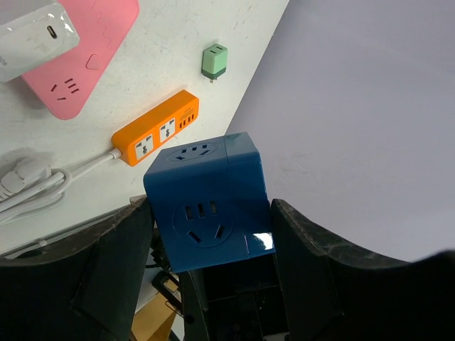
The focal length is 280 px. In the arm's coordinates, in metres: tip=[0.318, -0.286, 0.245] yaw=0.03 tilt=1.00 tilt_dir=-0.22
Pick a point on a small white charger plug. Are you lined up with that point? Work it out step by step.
Small white charger plug: pixel (38, 32)
Going straight down, the gripper lands at: (212, 204)
Error right in the picture ≈ 0.021 m, after correcting for the viewing angle (in raw pixels, the point is left of the landing spot)
Error up in the picture ≈ 0.037 m
Picture right, in the arm's axes = (cos(yaw), sin(yaw)) = (cos(0.03), sin(0.03)) = (1.000, 0.030)
Picture up, in the arm's axes = (-sin(yaw), cos(yaw)) = (-0.030, 1.000)
Move = error right * picture right + error up * picture up = 0.021 * (1.000, 0.030) + 0.037 * (-0.030, 1.000) = (0.020, 0.038) m
New position = tip + move = (0.318, -0.286) + (0.020, 0.038) = (0.338, -0.248) m
Length of the move = sqrt(0.020^2 + 0.038^2) = 0.043 m
Lined up (within 0.02 m)? 0.043 >= 0.02, so no
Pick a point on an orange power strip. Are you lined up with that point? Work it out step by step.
Orange power strip: pixel (146, 134)
Going straight down, the gripper lands at: (212, 204)
Error right in the picture ≈ 0.091 m, after correcting for the viewing angle (in raw pixels, the point is left of the landing spot)
Error up in the picture ≈ -0.192 m, after correcting for the viewing angle (in raw pixels, the point is above the landing spot)
Picture right, in the arm's axes = (cos(yaw), sin(yaw)) = (cos(0.03), sin(0.03)) = (1.000, 0.030)
Picture up, in the arm's axes = (-sin(yaw), cos(yaw)) = (-0.030, 1.000)
Move = error right * picture right + error up * picture up = 0.091 * (1.000, 0.030) + (-0.192) * (-0.030, 1.000) = (0.097, -0.189) m
New position = tip + move = (0.318, -0.286) + (0.097, -0.189) = (0.415, -0.475) m
Length of the move = sqrt(0.097^2 + (-0.189)^2) = 0.212 m
Lined up (within 0.02 m)? 0.212 >= 0.02, so no
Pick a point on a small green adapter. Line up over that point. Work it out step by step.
Small green adapter: pixel (215, 55)
Going straight down, the gripper lands at: (212, 204)
Error right in the picture ≈ 0.267 m
Error up in the picture ≈ -0.175 m, after correcting for the viewing angle (in raw pixels, the point is above the landing spot)
Picture right, in the arm's axes = (cos(yaw), sin(yaw)) = (cos(0.03), sin(0.03)) = (1.000, 0.030)
Picture up, in the arm's axes = (-sin(yaw), cos(yaw)) = (-0.030, 1.000)
Move = error right * picture right + error up * picture up = 0.267 * (1.000, 0.030) + (-0.175) * (-0.030, 1.000) = (0.272, -0.167) m
New position = tip + move = (0.318, -0.286) + (0.272, -0.167) = (0.590, -0.453) m
Length of the move = sqrt(0.272^2 + (-0.167)^2) = 0.319 m
Lined up before moving (within 0.02 m)? 0.319 >= 0.02, so no
